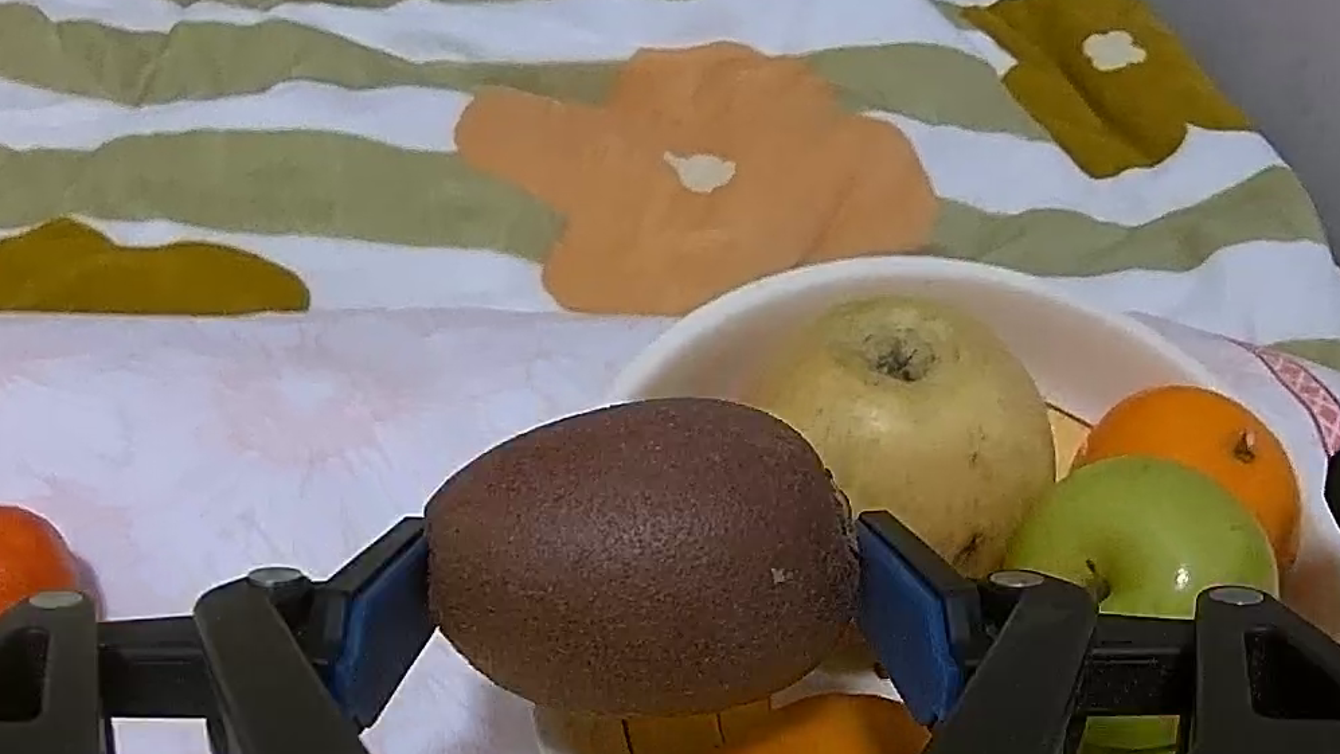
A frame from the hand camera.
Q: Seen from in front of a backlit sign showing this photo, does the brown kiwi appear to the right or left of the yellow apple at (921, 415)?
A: left
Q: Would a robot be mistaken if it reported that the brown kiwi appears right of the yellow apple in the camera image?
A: yes
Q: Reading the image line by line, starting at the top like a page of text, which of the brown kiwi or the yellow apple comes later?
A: the brown kiwi
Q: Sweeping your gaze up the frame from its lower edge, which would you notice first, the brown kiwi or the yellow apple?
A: the brown kiwi
